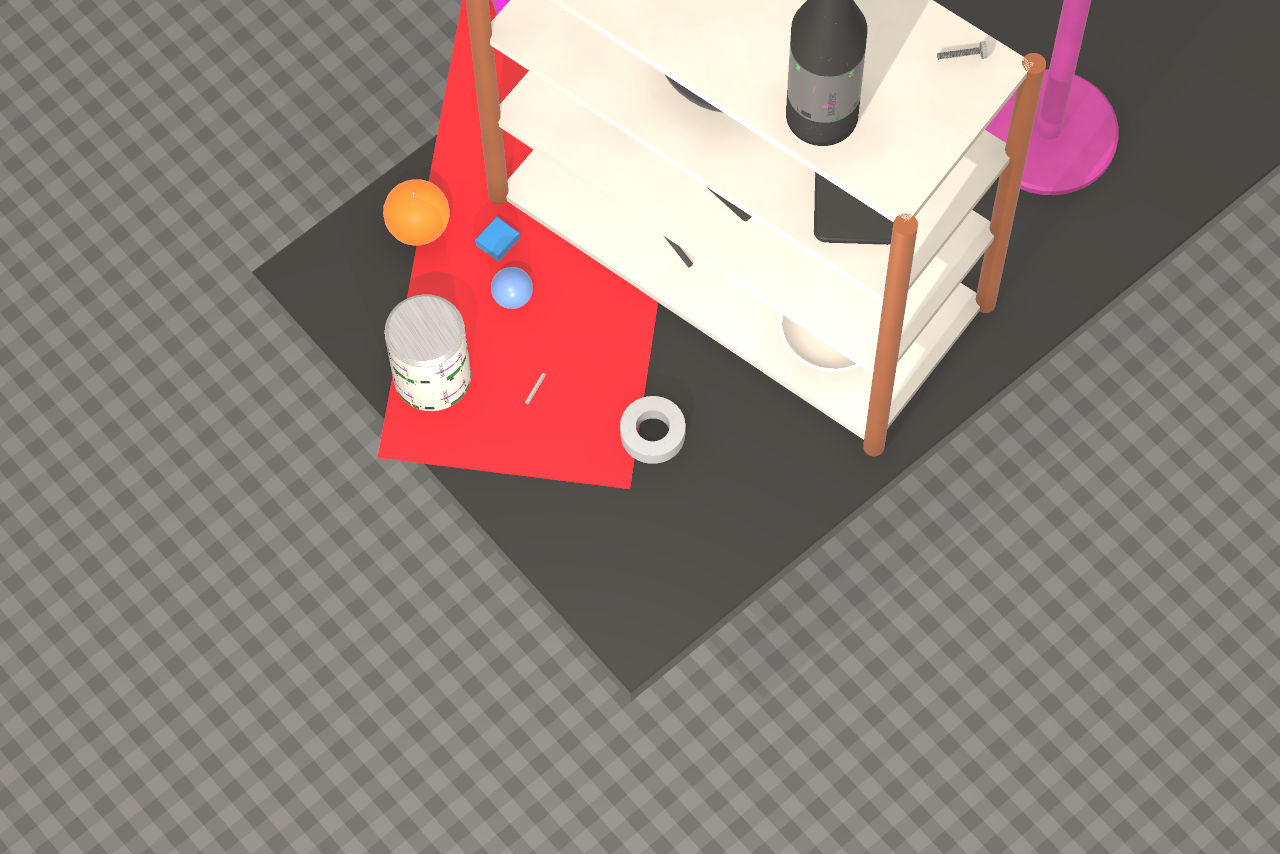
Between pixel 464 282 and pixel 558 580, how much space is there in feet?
1.054

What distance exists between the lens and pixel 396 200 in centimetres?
308.1

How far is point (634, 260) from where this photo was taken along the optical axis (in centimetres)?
310.3

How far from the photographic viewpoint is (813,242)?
2.772 meters

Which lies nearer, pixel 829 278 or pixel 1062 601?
pixel 829 278

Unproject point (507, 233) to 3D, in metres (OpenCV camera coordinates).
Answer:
(-0.128, -0.187, 3.110)

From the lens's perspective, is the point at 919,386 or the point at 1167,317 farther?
the point at 1167,317

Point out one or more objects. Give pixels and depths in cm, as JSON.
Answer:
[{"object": "can", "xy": [428, 352], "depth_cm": 295.6}]

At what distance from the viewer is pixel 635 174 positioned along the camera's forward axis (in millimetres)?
2970

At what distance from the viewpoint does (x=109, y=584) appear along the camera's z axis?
3.924 metres

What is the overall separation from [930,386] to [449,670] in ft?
3.335

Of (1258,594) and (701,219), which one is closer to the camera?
(701,219)

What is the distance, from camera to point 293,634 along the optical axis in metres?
3.896

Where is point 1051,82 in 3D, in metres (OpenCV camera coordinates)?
(0.391, -0.328, 3.054)

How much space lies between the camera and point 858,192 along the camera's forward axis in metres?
2.621

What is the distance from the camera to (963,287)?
3088mm

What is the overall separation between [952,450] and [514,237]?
1.033 m

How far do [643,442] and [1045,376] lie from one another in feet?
3.696
